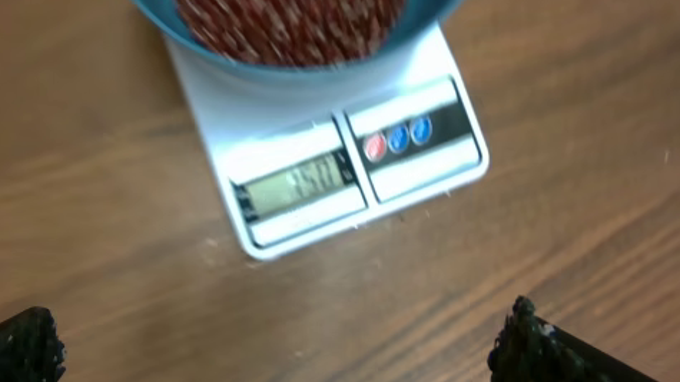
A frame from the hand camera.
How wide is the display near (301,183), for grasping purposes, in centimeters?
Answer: 2.0 centimeters
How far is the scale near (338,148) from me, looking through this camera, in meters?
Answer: 0.263 meters
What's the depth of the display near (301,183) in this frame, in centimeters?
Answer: 26.1 centimeters
